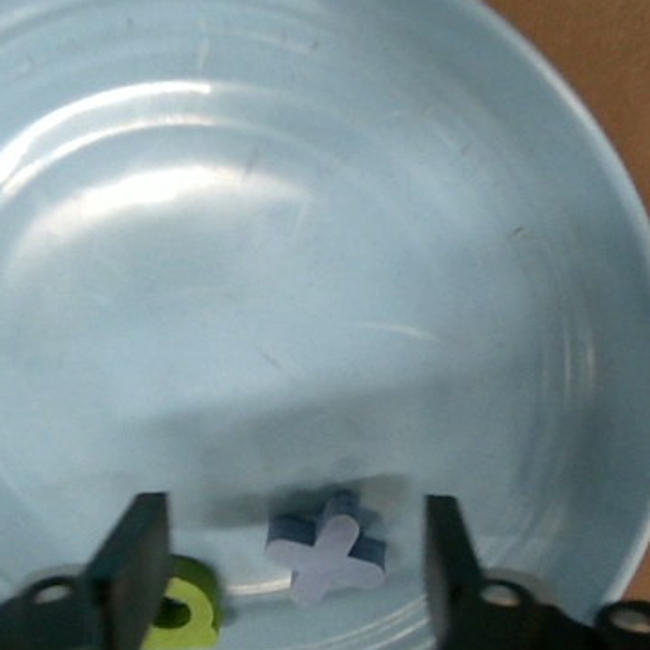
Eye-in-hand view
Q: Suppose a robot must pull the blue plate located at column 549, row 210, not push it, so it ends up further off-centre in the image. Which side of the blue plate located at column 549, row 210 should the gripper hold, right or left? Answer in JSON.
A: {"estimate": "right"}
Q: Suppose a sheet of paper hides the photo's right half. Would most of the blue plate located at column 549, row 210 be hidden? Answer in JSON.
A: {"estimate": "yes"}
